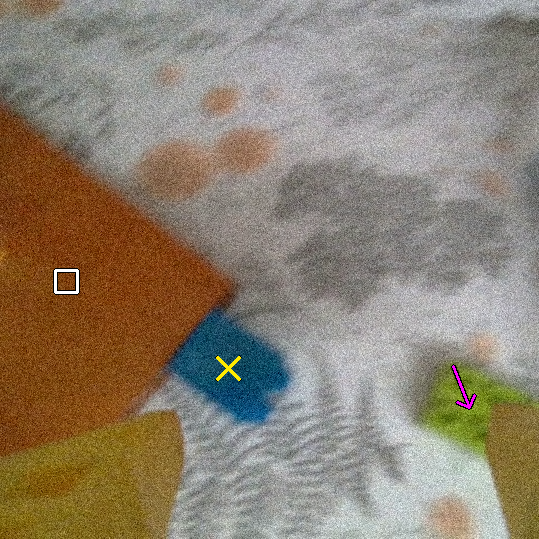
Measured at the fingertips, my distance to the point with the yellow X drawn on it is 9.1 cm.
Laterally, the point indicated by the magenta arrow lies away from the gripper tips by 5.9 cm to the right.
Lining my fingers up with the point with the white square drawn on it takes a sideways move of 12.2 cm to the left.
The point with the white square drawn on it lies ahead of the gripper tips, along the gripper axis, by 10.7 cm.
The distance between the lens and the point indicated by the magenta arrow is 18.6 cm.
